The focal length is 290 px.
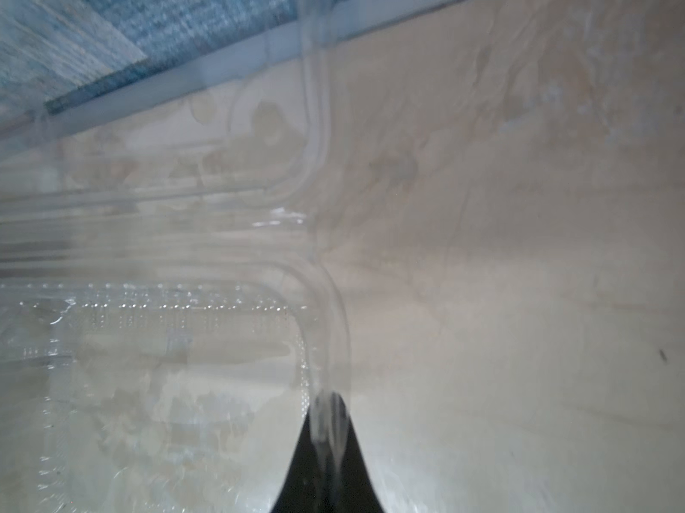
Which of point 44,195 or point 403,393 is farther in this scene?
point 44,195

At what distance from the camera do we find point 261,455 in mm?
170

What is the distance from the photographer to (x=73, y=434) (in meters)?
0.196

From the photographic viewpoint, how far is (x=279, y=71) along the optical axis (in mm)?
167

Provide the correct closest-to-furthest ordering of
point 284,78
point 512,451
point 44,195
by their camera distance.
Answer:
point 512,451
point 284,78
point 44,195

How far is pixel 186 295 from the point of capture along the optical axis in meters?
0.178

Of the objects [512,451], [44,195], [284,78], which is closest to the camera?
[512,451]

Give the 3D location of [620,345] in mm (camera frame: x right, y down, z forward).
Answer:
(124, 37, 137)

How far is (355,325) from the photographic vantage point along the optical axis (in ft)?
0.529

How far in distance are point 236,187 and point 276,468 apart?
15.8cm

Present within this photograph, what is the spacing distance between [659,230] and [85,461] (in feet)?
1.173

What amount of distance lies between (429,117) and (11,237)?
12.22 inches

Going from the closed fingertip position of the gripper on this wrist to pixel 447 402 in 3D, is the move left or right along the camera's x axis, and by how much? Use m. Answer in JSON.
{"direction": "right", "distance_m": 0.058}

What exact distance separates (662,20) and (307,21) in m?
0.169

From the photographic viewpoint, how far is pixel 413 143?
0.516 ft

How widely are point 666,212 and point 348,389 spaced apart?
0.542 feet

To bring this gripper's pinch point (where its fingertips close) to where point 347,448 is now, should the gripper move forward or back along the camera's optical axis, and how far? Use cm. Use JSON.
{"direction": "back", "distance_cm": 2.3}

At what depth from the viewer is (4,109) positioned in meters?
0.214

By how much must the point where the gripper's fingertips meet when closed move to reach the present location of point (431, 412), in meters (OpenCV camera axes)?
(0.051, 0.025, 0.057)

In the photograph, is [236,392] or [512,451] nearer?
[512,451]

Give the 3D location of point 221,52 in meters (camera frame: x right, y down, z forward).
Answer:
(-0.077, -0.122, 0.179)

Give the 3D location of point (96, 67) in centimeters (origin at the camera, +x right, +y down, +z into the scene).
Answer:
(-17.7, -12.7, 19.5)

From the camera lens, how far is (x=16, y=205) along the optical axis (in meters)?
0.207

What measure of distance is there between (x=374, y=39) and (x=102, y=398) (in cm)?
27.5

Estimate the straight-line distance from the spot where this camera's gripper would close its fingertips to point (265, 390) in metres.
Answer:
0.087

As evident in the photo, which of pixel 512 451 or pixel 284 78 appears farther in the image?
pixel 284 78

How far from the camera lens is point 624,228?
13.8 cm
